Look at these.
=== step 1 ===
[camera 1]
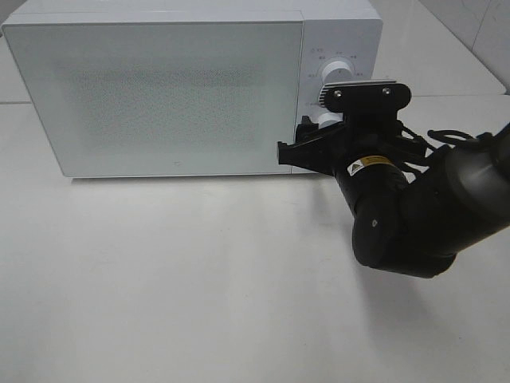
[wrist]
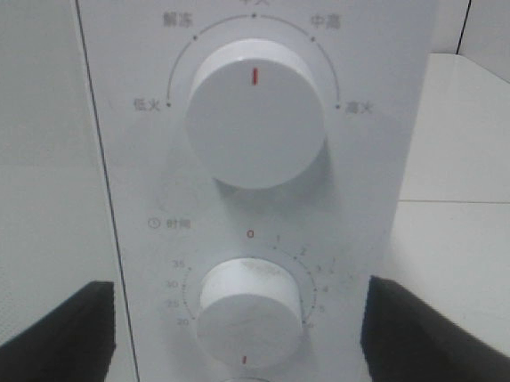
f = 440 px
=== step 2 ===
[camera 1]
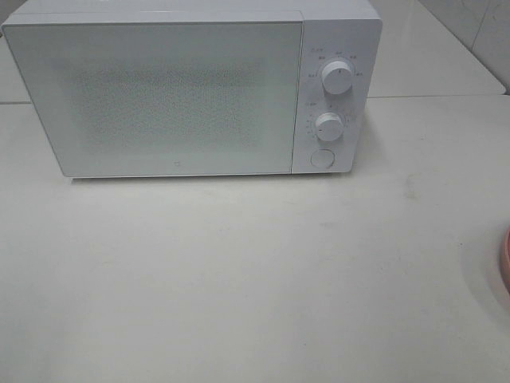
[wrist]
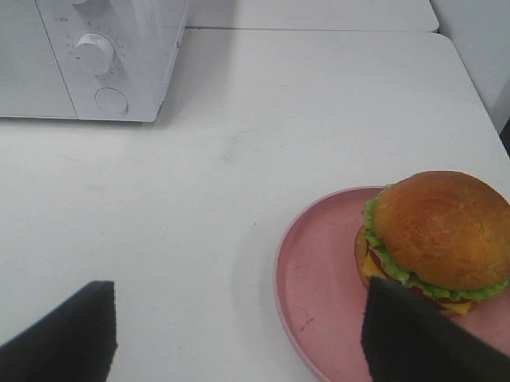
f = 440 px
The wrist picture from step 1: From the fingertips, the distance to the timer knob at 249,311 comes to 1.0 inches.
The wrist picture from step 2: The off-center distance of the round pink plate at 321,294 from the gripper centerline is 3.0 inches to the right.
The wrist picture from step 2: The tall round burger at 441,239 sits 9.7 inches from the gripper's fingertips.
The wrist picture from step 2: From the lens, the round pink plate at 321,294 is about 15.2 inches away.
